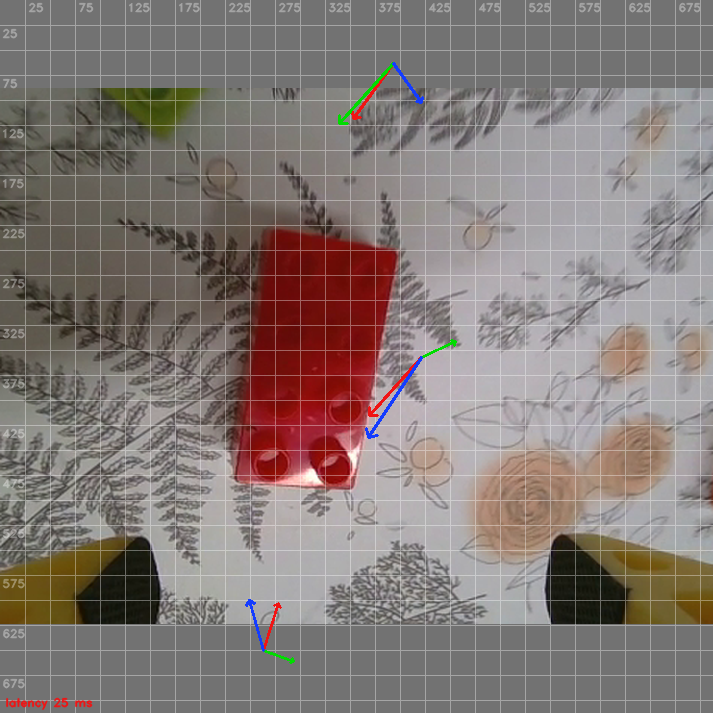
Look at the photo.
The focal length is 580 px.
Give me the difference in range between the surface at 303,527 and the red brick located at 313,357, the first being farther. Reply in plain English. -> By about 3.2 cm.
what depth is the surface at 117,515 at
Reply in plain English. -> 15.8 cm or so.
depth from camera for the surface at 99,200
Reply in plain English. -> Looks like 14.0 cm.
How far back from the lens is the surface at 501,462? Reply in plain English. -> It's roughly 18.7 cm from the lens.
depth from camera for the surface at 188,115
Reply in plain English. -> It's about 14.1 cm away.
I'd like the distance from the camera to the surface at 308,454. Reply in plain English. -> Maybe 14.7 cm.
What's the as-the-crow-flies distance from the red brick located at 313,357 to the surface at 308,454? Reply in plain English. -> Around 2.5 cm.
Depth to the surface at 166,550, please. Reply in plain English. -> About 16.4 cm.
